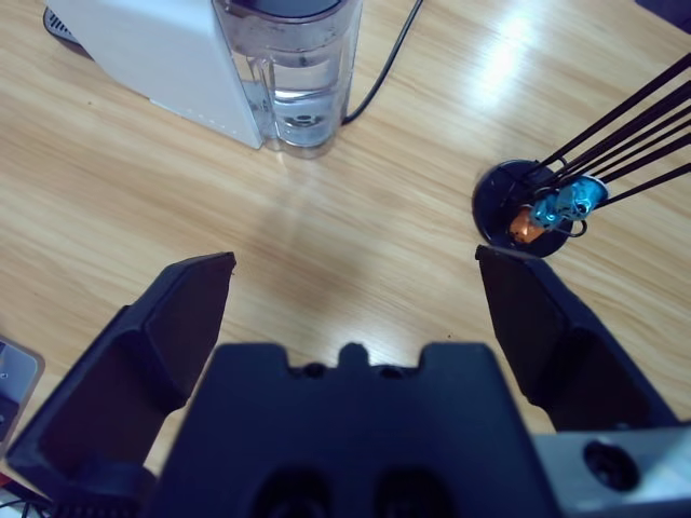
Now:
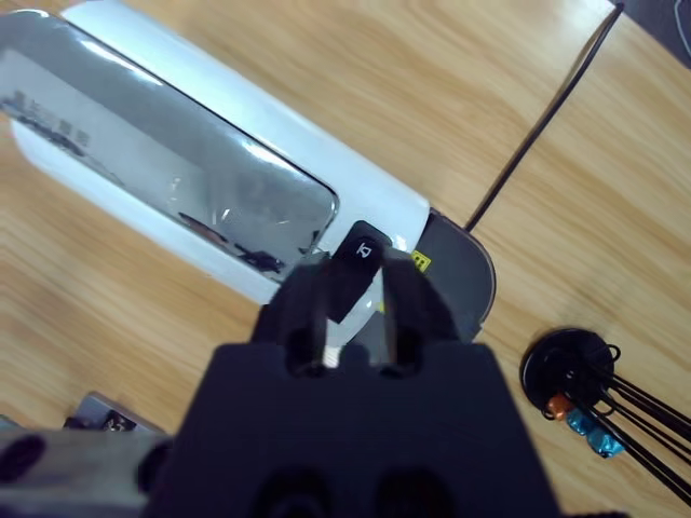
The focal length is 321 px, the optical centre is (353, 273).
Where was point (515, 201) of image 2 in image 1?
[421, 51]
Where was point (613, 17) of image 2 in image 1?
out of view
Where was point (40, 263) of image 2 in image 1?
out of view
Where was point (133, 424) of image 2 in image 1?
[2, 346]
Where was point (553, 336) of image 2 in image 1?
[496, 169]
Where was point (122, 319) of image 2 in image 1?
[3, 214]
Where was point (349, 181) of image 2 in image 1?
out of view
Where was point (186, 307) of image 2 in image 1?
[78, 188]
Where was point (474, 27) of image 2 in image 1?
out of view
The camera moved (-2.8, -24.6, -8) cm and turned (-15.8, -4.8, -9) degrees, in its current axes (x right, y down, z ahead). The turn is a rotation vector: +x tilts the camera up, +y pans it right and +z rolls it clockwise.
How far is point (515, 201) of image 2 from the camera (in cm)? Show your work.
Match in image 1: (421, 51)
Lens distortion: small
Without the rotation = (421, 51) rotated by (15.8, 4.8, 9) degrees = (528, -104)
Parallax in y = -104 − 201 = -305 px
Pixels from centre = -104 − 273 = -377 px
Depth = (focal length × move down − pixels from centre × move ahead) / parallax = (321 × (-24.6) − (-377) × (-8)) / (-305) = (-7896.6 − 3016) / (-305) = -10912.6 / (-305) = 35.8 cm
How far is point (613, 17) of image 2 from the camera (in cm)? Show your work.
Match in image 1: out of view, so can't triangulate
Estimated depth ≈ 32.4 cm
